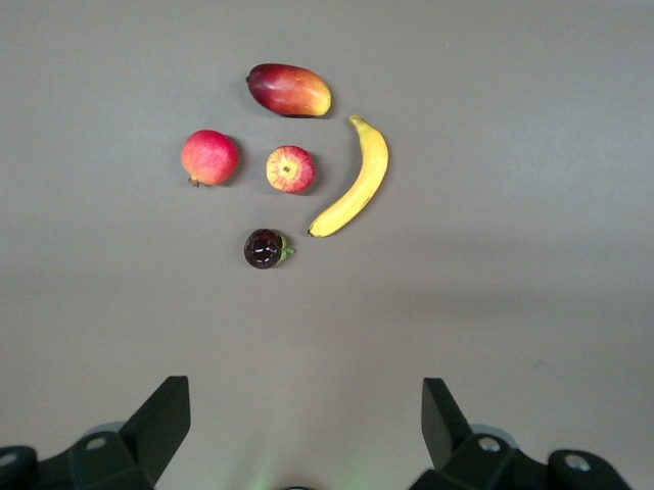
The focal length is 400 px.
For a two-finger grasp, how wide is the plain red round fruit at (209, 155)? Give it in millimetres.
79

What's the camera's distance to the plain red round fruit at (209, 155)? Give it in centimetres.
56.0

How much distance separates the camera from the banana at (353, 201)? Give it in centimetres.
58.2

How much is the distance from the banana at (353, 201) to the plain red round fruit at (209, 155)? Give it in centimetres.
21.4

